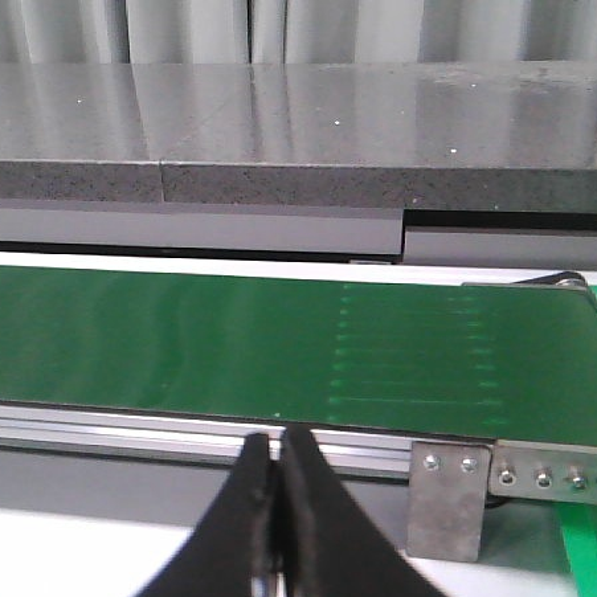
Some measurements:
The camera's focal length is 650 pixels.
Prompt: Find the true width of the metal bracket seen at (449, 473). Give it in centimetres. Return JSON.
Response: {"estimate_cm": 3.3}

